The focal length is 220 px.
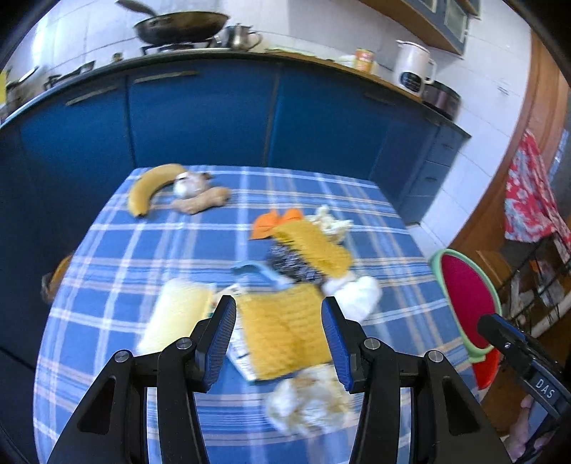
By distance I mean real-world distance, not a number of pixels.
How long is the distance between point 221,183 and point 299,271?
0.23m

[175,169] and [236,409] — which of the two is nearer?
[236,409]

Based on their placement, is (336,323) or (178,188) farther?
(178,188)

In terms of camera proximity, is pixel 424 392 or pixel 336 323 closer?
pixel 424 392

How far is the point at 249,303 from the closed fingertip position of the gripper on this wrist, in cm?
5.7

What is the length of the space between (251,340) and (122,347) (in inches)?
5.37

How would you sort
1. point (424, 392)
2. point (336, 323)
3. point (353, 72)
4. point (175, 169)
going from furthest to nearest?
point (353, 72) → point (175, 169) → point (336, 323) → point (424, 392)

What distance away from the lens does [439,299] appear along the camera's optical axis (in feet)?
0.86

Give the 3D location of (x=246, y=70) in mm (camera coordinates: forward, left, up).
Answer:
(410, 82, 425)

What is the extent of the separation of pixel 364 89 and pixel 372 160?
0.31m

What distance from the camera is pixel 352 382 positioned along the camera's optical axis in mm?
62

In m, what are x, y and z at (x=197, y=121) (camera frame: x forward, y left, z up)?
(0.467, 0.209, 0.308)

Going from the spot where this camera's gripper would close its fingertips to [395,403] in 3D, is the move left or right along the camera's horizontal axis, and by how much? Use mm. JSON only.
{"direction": "right", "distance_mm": 34}

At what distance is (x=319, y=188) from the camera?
0.41 meters

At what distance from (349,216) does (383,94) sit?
565 mm

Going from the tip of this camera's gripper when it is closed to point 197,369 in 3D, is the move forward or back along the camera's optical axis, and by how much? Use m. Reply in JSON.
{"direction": "back", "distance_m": 0.066}

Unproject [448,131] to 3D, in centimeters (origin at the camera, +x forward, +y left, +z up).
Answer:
(79.8, -89.3, 59.6)

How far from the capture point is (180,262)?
24.5 centimetres

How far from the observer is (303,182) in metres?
0.41

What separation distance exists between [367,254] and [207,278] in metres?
0.22

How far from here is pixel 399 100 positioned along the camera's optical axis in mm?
596

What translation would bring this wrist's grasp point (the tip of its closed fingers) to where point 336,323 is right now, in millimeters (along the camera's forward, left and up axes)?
(-38, -25, -1)

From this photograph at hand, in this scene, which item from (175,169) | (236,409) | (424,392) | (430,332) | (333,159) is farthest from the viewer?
(333,159)

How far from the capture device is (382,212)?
39.2 cm

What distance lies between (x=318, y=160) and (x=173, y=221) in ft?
1.83

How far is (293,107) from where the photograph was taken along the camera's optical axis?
1.736ft

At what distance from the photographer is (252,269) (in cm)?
24.6
